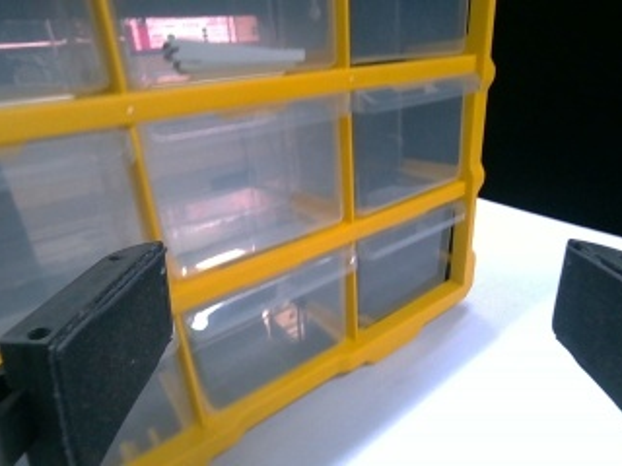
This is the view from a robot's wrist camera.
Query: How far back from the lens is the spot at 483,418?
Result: 275 millimetres
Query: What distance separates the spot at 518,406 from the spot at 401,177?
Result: 174 millimetres
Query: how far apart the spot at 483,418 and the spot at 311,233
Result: 167 millimetres
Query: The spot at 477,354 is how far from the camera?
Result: 329 millimetres
